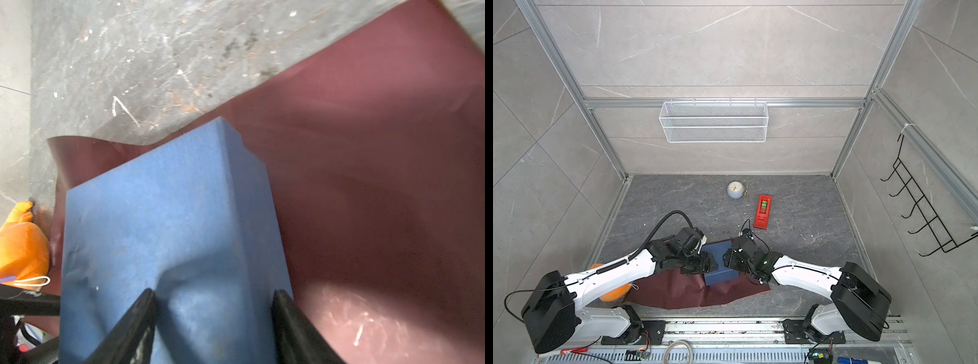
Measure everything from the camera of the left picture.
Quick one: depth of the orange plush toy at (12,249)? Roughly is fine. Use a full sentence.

The orange plush toy at (12,249) is at a depth of 27 centimetres.

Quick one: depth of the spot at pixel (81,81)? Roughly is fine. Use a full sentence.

The spot at pixel (81,81) is at a depth of 29 centimetres.

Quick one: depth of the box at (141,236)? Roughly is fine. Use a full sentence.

The box at (141,236) is at a depth of 10 centimetres.

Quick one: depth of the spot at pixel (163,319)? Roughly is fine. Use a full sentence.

The spot at pixel (163,319) is at a depth of 8 centimetres.

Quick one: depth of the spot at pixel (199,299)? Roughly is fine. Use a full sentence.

The spot at pixel (199,299) is at a depth of 8 centimetres.

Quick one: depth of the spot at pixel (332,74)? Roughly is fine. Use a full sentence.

The spot at pixel (332,74) is at a depth of 14 centimetres.

